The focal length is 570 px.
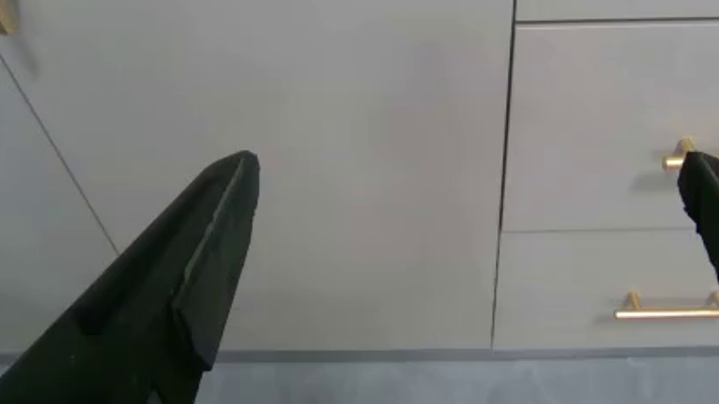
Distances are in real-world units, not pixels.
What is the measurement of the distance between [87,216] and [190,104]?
21.9cm

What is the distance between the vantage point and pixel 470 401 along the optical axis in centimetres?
75.7

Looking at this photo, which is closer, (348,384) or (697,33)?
(697,33)

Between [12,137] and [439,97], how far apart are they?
431 millimetres

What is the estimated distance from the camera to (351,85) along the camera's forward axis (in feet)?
1.76

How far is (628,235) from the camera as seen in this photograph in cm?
63.5

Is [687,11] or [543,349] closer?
[687,11]

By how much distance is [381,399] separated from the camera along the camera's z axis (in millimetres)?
781

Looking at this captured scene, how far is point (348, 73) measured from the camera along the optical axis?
0.53 m

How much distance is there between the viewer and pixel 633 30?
456 millimetres

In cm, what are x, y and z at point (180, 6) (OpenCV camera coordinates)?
(-14.9, -16.6, 49.1)

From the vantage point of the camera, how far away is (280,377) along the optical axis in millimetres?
828

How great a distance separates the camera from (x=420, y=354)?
82.5 cm

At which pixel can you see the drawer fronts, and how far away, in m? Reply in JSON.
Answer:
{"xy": [642, 104], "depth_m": 0.506}

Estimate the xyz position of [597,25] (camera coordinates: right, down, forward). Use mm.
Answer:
(203, -152, 457)

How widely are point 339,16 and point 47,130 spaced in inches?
12.79

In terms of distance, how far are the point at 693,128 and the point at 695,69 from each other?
0.232 feet
